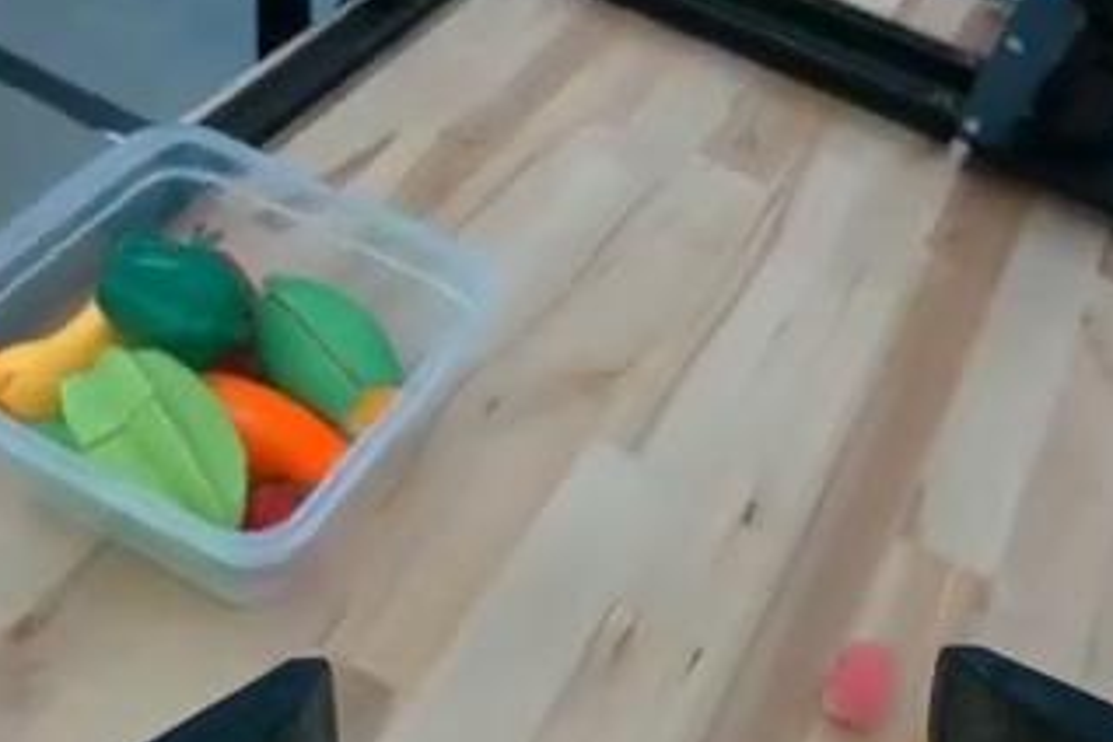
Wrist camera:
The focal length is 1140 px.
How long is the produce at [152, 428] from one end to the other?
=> It's about 6.6 centimetres long.
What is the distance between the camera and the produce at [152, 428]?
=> I'd say 37.8 centimetres.
